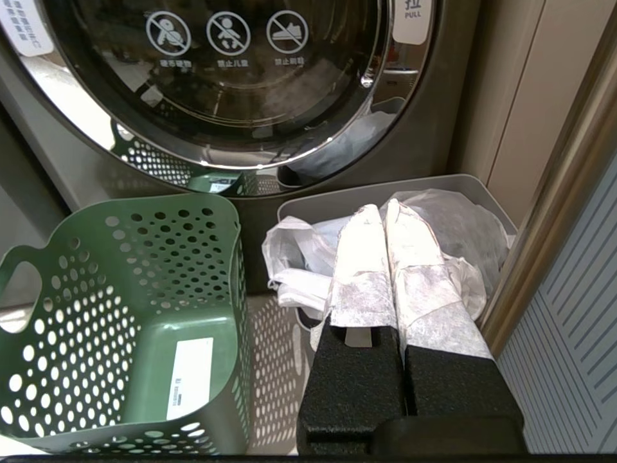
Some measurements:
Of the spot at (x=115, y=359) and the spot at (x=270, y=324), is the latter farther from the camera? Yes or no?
Yes

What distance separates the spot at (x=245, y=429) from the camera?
63.0 cm

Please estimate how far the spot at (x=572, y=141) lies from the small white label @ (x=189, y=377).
75.1 cm

